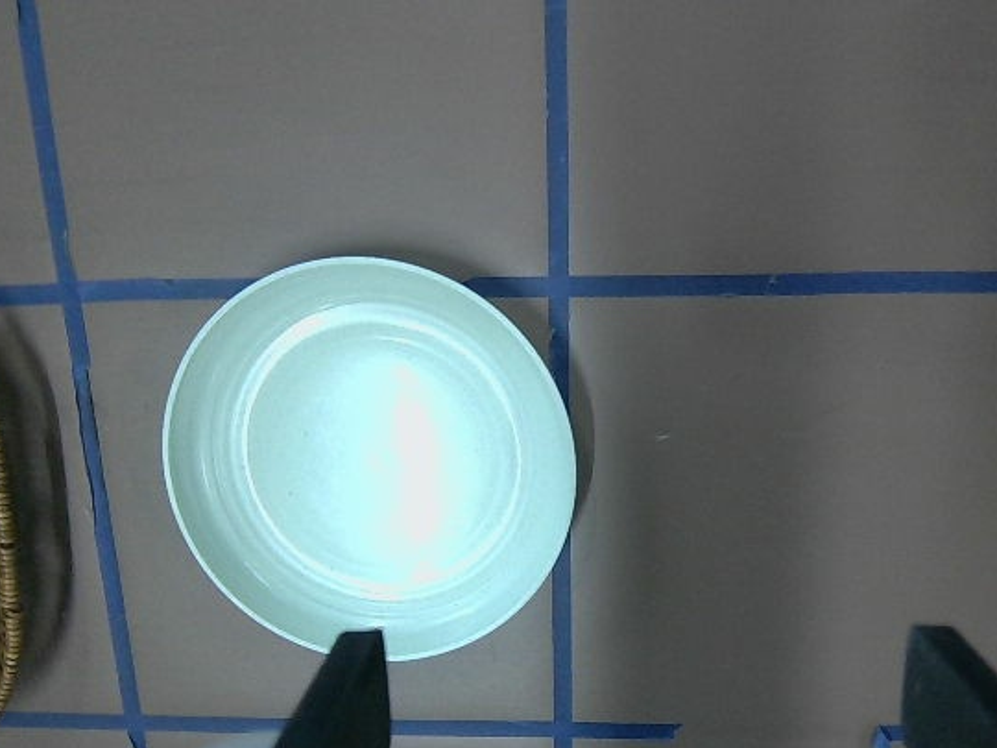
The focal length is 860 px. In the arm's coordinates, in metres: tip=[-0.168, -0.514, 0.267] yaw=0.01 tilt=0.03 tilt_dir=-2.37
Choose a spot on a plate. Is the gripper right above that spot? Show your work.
Plate: at (368, 447)
Where the gripper would land: (629, 396)
Gap right in the image ≈ -0.128 m
Gap up in the image ≈ -0.024 m
Image right, in the arm's axes = (cos(yaw), sin(yaw)) = (cos(0.01), sin(0.01)) = (1.000, 0.010)
Image up, in the arm's axes = (-sin(yaw), cos(yaw)) = (-0.010, 1.000)
Move = gap right · image right + gap up · image up = -0.128 · (1.000, 0.010) + (-0.024) · (-0.010, 1.000) = (-0.128, -0.025) m
New position = tip + move = (-0.168, -0.514) + (-0.128, -0.025) = (-0.296, -0.539) m
Length of the move = √((-0.128)² + (-0.025)²) = 0.130 m
Lined up (within 0.02 m)? 0.130 ≥ 0.02, so no
